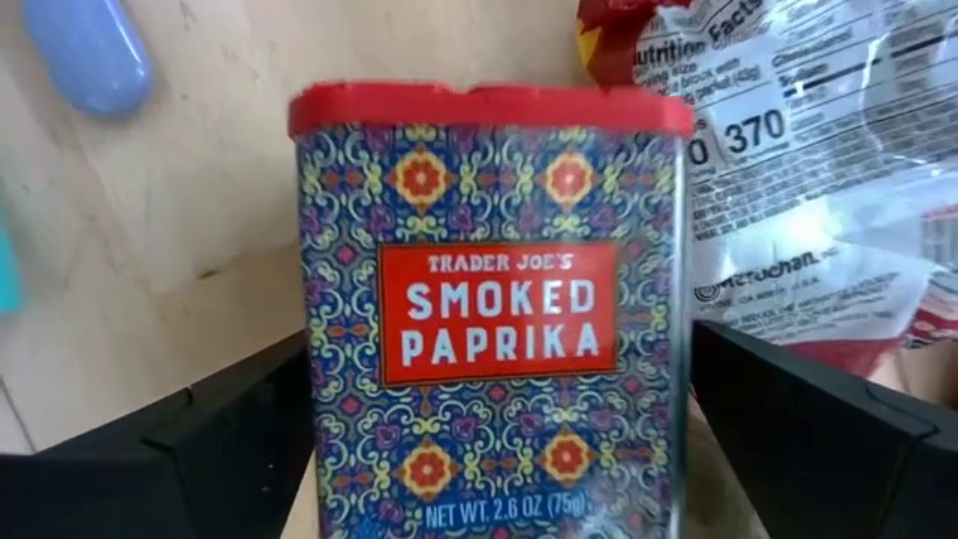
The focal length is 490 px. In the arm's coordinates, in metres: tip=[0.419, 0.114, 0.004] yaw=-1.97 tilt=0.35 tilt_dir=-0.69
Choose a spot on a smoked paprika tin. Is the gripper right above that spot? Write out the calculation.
Smoked paprika tin: pixel (490, 195)
Going straight down, the gripper lands at: (523, 349)
Gap right in the picture ~ -0.013 m
Gap up in the picture ~ 0.030 m
Picture right, in the arm's axes = (cos(yaw), sin(yaw)) = (cos(-1.97), sin(-1.97)) = (-0.389, -0.921)
Picture up, in the arm's axes = (-sin(yaw), cos(yaw)) = (0.921, -0.389)
Move = gap right * picture right + gap up * picture up = -0.013 * (-0.389, -0.921) + 0.030 * (0.921, -0.389) = (0.033, 0.000) m
Goal = tip + move = (0.419, 0.114) + (0.033, 0.000) = (0.452, 0.114) m
Distance to move = sqrt(0.033**2 + 0.000**2) = 0.033 m
Lined up (within 0.02 m)? 0.033 >= 0.02, so no
